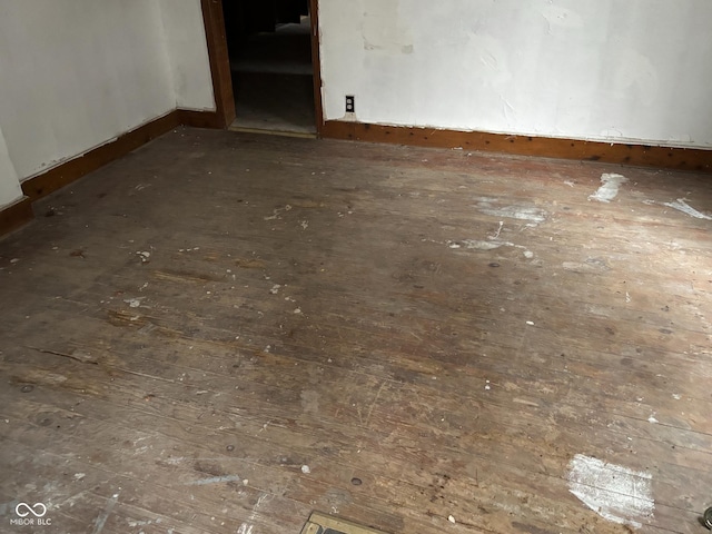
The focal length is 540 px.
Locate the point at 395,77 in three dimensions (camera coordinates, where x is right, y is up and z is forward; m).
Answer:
(0.28, 1.35, 3.84)

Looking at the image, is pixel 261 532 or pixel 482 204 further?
pixel 482 204

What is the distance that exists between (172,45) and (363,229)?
2.50m

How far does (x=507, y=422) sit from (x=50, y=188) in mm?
3046

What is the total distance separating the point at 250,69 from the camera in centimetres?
552

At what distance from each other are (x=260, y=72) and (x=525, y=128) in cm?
290

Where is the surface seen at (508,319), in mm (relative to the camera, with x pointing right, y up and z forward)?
(628, -217, 2221)

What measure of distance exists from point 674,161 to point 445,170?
1473mm

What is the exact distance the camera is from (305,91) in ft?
16.9

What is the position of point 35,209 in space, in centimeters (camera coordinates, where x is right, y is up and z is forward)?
(-188, 34, 317)

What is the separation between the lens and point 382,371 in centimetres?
197

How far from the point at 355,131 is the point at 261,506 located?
3.11 m

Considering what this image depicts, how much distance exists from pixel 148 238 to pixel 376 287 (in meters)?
1.29

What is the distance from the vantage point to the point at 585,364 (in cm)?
198

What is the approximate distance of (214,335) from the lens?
216 centimetres

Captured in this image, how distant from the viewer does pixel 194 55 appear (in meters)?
4.21

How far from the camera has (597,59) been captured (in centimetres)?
339

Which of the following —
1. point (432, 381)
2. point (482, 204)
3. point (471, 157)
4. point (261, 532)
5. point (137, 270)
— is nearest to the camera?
point (261, 532)

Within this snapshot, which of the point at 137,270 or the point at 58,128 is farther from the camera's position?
the point at 58,128

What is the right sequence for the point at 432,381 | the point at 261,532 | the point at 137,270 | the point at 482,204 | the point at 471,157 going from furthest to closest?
the point at 471,157 > the point at 482,204 > the point at 137,270 > the point at 432,381 > the point at 261,532

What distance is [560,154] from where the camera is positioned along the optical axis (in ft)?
12.3

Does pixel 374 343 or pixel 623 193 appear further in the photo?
pixel 623 193

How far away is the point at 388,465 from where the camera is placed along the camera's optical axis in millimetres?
1614
